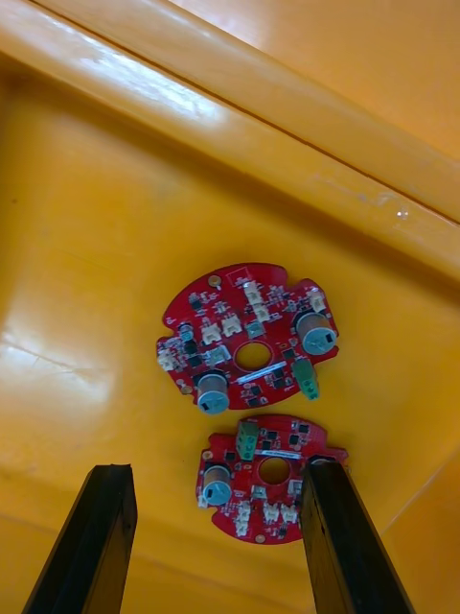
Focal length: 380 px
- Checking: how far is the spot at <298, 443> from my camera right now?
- 0.225 metres.
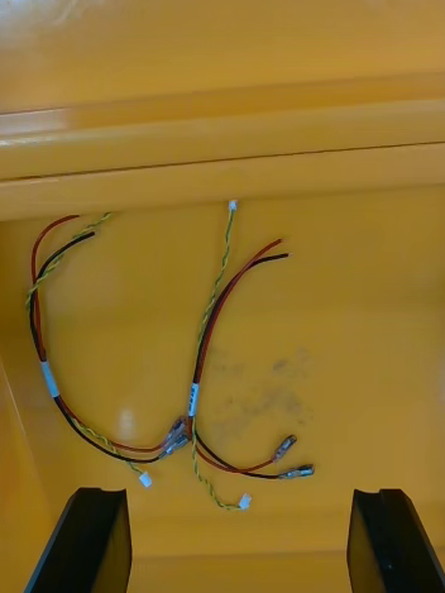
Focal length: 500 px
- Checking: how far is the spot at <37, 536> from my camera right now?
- 0.334 metres.
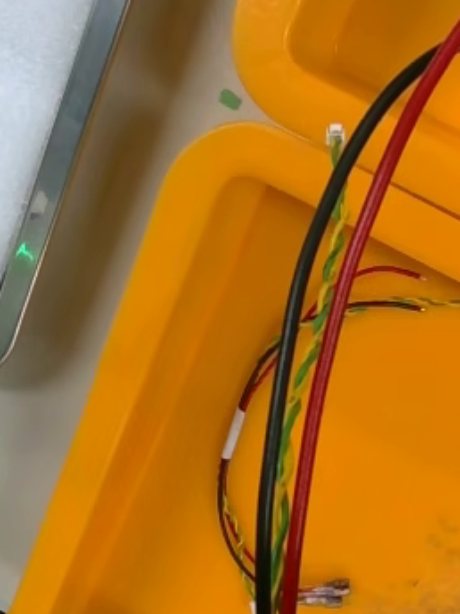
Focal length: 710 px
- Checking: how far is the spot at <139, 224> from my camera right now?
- 0.292 metres.
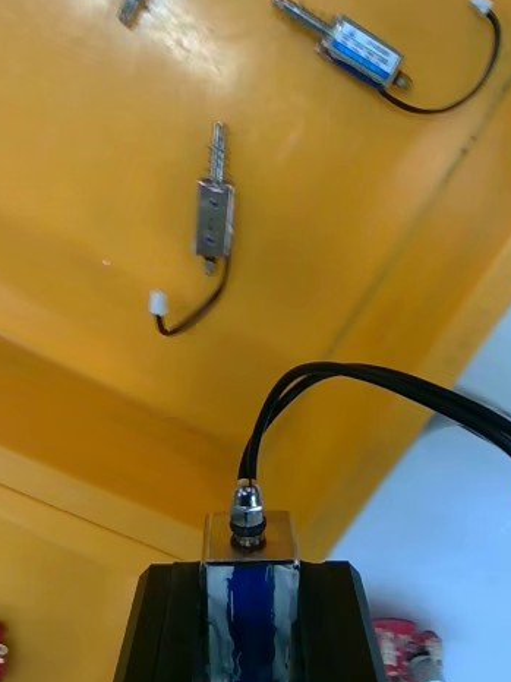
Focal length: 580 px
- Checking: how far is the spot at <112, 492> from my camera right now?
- 0.219 metres.
